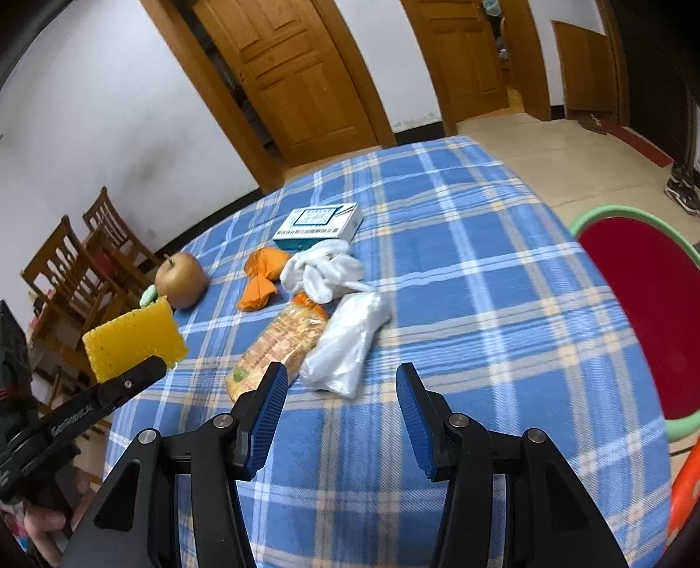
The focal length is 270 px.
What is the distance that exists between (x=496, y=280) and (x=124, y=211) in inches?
101.61

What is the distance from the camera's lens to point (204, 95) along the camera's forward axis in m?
1.154

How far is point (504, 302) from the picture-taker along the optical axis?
6.26 inches

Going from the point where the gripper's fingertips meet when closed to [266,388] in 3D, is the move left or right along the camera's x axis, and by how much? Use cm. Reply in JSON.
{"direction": "left", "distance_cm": 3.0}

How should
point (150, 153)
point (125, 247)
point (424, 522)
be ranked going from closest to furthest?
point (424, 522) → point (150, 153) → point (125, 247)

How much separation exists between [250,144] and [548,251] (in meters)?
1.914

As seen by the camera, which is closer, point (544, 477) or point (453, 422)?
point (544, 477)

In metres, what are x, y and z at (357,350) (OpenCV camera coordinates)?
(0.008, 0.031, 0.162)

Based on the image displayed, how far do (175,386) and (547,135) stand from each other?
2160 mm

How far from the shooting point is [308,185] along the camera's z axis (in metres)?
0.366

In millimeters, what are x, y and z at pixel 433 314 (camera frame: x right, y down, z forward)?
(60, 11, 176)

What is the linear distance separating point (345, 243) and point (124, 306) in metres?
1.570

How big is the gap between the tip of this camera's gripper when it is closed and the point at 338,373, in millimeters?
25

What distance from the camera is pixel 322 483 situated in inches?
5.24

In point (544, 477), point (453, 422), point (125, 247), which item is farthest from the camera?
point (125, 247)

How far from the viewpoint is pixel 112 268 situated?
1.179 metres

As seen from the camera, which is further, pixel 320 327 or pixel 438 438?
pixel 320 327

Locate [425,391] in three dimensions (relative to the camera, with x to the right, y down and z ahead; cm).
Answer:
(3.0, 3.4, 9.4)

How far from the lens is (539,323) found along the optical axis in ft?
0.458

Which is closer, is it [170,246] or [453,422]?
[453,422]

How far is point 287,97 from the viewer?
154.0 cm

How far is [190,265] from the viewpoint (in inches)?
11.14

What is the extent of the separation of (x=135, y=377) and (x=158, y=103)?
196.4 cm

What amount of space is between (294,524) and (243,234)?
0.353 m

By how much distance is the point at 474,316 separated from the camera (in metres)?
0.163

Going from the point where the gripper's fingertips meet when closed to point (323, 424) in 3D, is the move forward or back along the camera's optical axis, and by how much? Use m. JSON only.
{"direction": "forward", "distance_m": 0.029}

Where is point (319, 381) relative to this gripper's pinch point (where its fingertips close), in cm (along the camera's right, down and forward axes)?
(-1.6, 1.1, 2.2)
